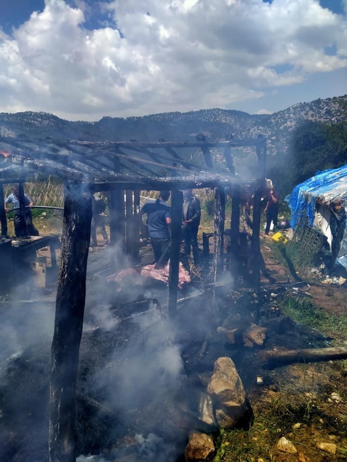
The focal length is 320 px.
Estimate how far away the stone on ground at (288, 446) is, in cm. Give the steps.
Endpoints: (277, 441), (296, 453)
True span ~ 27.1 cm
Apparent span = sqrt((296 - 277)**2 + (453 - 441)**2) = 22 px
Distance = focal length * true span / apparent span = 320 * 27.1 / 22 = 394.2 cm
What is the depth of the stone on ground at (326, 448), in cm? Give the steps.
Endpoints: (316, 444), (336, 449)
True span ~ 24.8 cm
Apparent span = sqrt((336 - 316)**2 + (449 - 444)**2) = 21 px
Distance = focal length * true span / apparent span = 320 * 24.8 / 21 = 377.9 cm
